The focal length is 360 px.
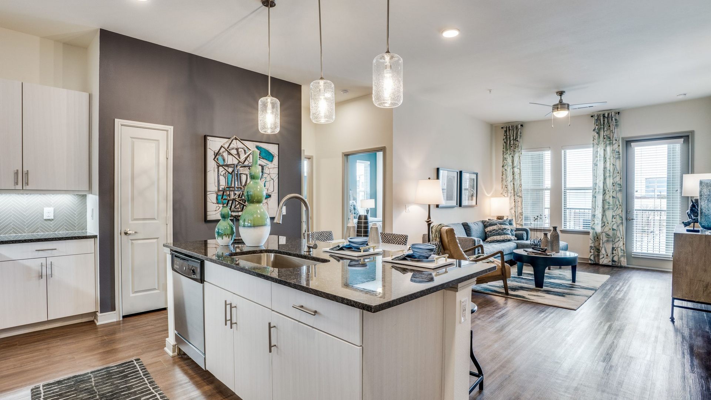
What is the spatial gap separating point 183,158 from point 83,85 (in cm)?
127

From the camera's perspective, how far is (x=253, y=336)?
6.16 ft

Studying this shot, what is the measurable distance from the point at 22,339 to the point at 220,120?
2.77m

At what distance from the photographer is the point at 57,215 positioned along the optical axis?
379cm

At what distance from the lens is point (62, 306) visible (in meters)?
3.39

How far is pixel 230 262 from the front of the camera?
2.02 m

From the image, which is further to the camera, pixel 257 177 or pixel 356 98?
pixel 356 98

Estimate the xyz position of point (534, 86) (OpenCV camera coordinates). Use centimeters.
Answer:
(259, -164, 518)

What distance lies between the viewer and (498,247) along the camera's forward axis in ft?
18.5

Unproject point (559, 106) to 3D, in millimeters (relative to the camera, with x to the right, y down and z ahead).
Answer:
(2984, -1374, 5242)

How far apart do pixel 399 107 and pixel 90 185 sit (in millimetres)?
3943

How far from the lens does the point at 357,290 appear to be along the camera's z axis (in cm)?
141

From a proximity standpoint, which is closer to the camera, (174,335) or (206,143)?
(174,335)

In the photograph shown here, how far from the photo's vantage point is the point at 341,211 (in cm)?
595

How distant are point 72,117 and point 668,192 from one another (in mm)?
8566

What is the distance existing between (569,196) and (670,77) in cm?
281

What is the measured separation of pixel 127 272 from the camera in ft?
11.9

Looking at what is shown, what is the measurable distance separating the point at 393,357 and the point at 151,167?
11.3 feet

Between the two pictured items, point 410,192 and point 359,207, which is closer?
point 410,192

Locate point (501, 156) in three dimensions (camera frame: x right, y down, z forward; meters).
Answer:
(3.21, -0.95, 7.86)

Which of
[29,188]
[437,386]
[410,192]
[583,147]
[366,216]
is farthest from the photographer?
[583,147]

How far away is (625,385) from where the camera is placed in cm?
236

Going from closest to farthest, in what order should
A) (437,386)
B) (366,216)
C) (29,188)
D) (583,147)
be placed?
1. (437,386)
2. (366,216)
3. (29,188)
4. (583,147)
